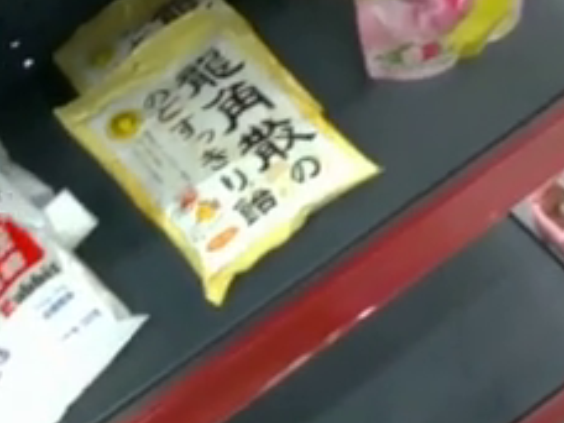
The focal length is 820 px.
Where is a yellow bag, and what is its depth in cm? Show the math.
Position in the image: (204, 127)
Opposite edges: (139, 205), (294, 77)
Span in the image = sqrt((294 - 139)^2 + (205 - 77)^2) = 201 px
Actual span: about 13.3 cm
Depth = focal length * actual span / span in the image = 820 * 13.3 / 201 = 54.3 cm
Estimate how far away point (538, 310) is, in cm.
85.3
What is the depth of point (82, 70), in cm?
60.4
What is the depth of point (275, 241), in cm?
49.9
